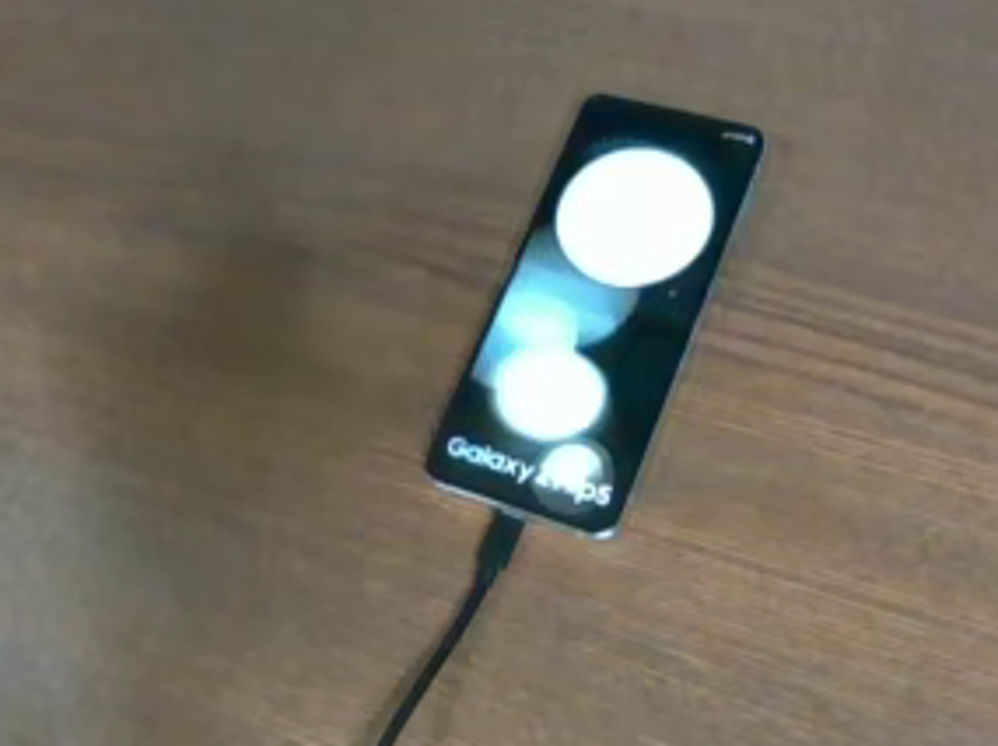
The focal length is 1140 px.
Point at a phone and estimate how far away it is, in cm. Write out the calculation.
Pixel: (551, 422)
Edge pixels: (508, 272), (691, 342)
Span in pixels = sqrt((691 - 508)^2 + (342 - 272)^2) = 196 px
Actual span: about 7.2 cm
Distance from the camera = focal length * actual span / span in pixels = 1140 * 7.2 / 196 = 41.9 cm
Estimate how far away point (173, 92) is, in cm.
48.3
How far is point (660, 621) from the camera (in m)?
0.37
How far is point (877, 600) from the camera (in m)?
0.36
